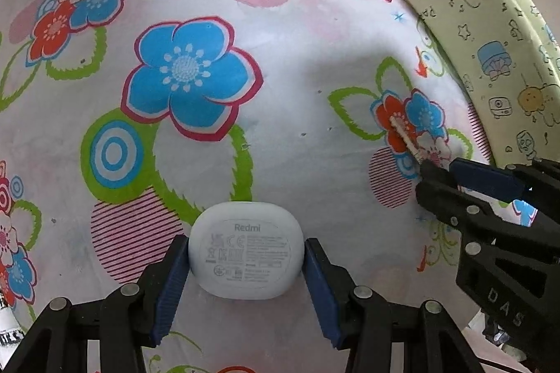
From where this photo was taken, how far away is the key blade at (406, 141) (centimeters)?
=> 14.3 centimeters
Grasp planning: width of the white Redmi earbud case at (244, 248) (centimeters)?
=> 5.1 centimeters
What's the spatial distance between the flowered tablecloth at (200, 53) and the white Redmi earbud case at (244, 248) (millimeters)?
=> 120 millimeters
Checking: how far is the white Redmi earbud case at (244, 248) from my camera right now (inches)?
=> 4.1 inches
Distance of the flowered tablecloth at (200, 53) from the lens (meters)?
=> 0.146 meters
